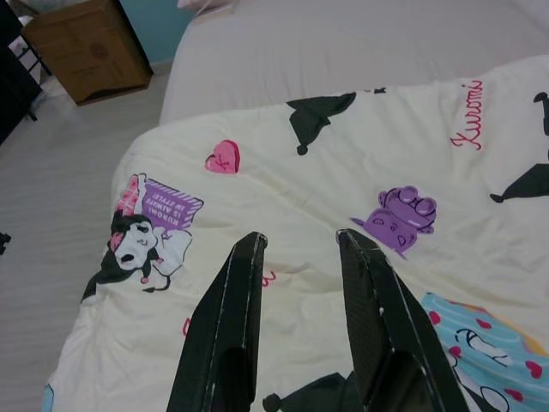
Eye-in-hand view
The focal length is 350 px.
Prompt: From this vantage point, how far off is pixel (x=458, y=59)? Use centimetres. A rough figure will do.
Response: 79 cm.

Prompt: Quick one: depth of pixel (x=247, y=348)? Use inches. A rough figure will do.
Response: 3 in.

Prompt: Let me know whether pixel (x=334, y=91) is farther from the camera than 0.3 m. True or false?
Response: True.

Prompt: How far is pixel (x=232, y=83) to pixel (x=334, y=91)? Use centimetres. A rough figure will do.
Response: 23 cm.

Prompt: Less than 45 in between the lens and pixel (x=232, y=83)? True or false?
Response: True.

